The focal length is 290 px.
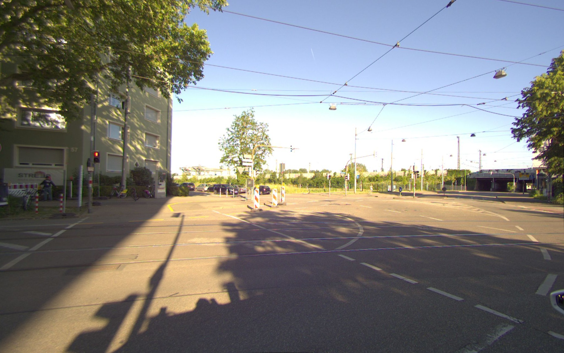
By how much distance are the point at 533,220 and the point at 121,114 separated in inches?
1259

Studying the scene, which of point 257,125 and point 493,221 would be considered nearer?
point 493,221

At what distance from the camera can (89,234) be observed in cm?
801

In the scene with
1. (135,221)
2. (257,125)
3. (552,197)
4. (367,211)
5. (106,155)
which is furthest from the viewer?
(257,125)

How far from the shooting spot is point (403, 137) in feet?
142

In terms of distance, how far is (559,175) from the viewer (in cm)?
2695

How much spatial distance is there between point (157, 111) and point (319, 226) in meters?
31.0

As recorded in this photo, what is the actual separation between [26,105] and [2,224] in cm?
1729

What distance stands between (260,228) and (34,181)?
733 inches

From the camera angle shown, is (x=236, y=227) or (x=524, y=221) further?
(x=524, y=221)

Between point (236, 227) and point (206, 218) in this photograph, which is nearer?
point (236, 227)

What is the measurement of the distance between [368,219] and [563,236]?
5.93 metres

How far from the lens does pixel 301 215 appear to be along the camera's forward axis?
42.2ft

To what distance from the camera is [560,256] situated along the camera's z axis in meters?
6.24

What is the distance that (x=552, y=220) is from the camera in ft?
41.8

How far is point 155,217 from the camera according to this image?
477 inches

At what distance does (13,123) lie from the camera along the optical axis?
21.6m

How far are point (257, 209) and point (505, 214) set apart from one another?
12561 mm

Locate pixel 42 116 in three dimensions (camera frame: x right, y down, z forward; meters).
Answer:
(-21.94, -5.41, 26.22)

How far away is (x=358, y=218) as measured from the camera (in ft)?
41.0

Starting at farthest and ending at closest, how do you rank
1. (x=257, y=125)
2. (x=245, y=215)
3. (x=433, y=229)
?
(x=257, y=125)
(x=245, y=215)
(x=433, y=229)

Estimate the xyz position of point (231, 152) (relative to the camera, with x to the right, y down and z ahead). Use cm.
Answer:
(-1137, -543, 6182)

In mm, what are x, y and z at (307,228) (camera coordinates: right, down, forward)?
(758, 1571, 9447)
